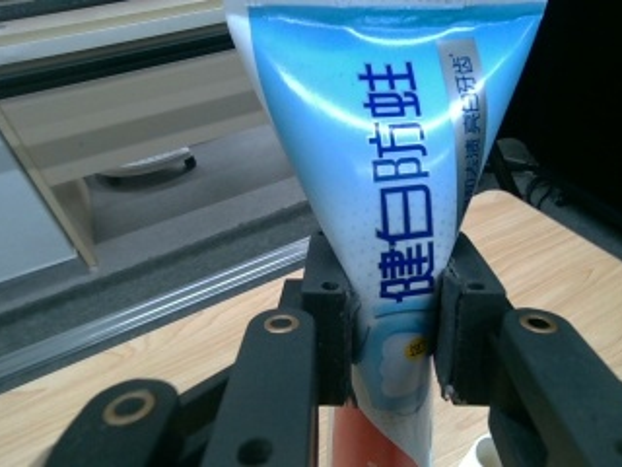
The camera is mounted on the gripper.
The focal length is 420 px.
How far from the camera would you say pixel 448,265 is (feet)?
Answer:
0.3
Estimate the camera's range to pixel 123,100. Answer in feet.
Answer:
4.3
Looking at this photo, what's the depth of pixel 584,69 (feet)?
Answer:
4.2
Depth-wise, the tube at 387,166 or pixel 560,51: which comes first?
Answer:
tube at 387,166
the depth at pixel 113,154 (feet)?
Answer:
4.5
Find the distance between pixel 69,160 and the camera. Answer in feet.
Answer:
4.4
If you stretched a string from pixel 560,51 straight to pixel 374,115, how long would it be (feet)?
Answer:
5.3
